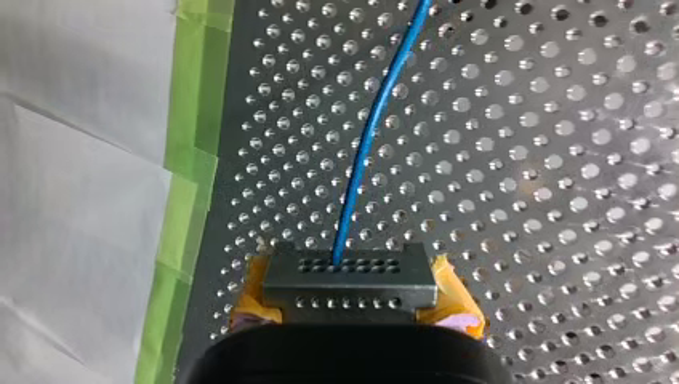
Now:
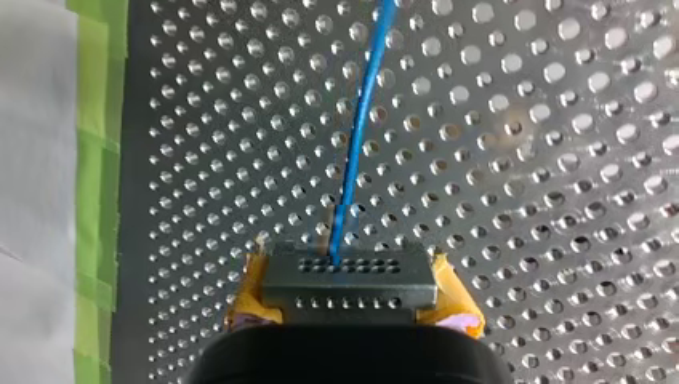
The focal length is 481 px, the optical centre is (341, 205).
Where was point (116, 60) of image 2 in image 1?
[200, 213]
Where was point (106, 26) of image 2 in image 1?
[196, 187]
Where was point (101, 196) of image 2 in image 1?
[168, 318]
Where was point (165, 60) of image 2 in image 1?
[242, 218]
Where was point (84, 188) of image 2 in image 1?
[154, 309]
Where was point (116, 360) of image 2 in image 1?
out of view
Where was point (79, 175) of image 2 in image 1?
[152, 298]
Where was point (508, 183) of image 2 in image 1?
[520, 349]
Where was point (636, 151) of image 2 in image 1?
[624, 336]
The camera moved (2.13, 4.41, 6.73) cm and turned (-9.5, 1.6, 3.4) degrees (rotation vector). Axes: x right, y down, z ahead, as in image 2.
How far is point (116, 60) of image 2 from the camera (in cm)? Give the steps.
In image 1: (200, 213)
Lens distortion: small
Corrected for the turn = (200, 213) rotated by (9.5, -1.6, -3.4) degrees = (182, 141)
Disparity in y = 141 - 60 = 81 px
Pixels from centre = 141 - 205 = -64 px
Depth = (focal length * move down - pixels from centre * move ahead) / disparity = (481 * 4.41 - (-64) * 6.73) / 81 = (2121.21 - (-430.72)) / 81 = 2551.93 / 81 = 31.5 cm
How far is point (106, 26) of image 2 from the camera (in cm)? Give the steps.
In image 1: (196, 187)
Lens distortion: small
Corrected for the turn = (196, 187) rotated by (9.5, -1.6, -3.4) degrees = (175, 115)
Disparity in y = 115 - 26 = 89 px
Pixels from centre = 115 - 205 = -90 px
Depth = (focal length * move down - pixels from centre * move ahead) / disparity = (481 * 4.41 - (-90) * 6.73) / 89 = (2121.21 - (-605.7)) / 89 = 2726.91 / 89 = 30.6 cm
